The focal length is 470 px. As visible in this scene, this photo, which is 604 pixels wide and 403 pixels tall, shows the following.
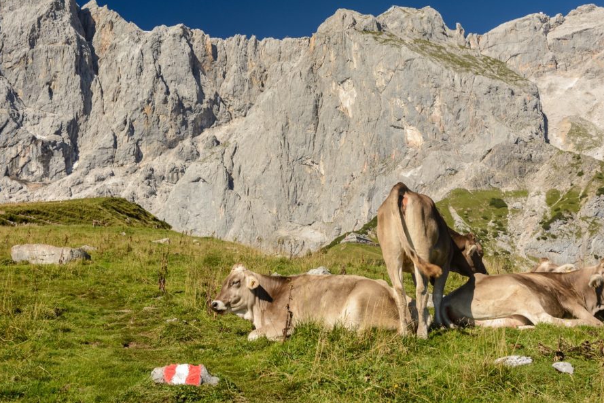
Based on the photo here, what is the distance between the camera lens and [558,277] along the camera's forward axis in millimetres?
13835

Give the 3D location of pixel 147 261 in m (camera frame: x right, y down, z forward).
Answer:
(-7.23, 2.84, 22.10)

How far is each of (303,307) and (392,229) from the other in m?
3.01

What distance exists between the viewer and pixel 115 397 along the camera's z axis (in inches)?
305

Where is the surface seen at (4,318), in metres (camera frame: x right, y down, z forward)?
(-7.65, 3.01, 12.11)

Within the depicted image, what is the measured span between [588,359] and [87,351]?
10.1m

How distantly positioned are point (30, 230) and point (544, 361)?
3334 cm

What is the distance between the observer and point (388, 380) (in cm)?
797

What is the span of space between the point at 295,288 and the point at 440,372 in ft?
17.5

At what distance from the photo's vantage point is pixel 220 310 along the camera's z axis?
12.3m

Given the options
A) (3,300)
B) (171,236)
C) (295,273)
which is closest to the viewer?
(3,300)

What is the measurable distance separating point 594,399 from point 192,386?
605 cm

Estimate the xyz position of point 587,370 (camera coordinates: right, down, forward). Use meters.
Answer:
(4.85, 2.87, 8.20)

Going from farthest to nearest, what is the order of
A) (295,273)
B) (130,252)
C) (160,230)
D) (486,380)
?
(160,230)
(130,252)
(295,273)
(486,380)

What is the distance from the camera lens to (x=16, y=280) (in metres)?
17.1

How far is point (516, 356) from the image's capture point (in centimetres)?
887

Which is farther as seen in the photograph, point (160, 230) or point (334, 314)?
point (160, 230)

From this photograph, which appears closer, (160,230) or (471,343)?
(471,343)

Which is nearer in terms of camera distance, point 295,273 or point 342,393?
point 342,393

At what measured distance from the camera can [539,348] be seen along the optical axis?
30.8 ft

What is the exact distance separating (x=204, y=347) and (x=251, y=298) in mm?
1939

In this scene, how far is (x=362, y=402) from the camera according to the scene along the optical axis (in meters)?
7.22

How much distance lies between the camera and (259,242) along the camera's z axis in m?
30.3
